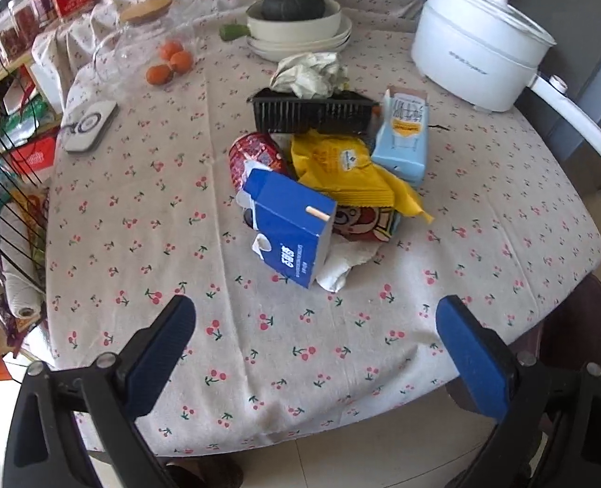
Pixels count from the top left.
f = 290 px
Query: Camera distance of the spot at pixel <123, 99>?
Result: ~0.340 meters
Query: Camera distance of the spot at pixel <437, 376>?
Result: ~0.221 meters
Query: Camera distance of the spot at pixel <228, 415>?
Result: ~0.196 meters
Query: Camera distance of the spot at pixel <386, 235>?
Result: ~0.235 meters
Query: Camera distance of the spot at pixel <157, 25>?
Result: ~0.281 meters
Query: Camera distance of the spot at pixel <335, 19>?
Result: ~0.328 meters
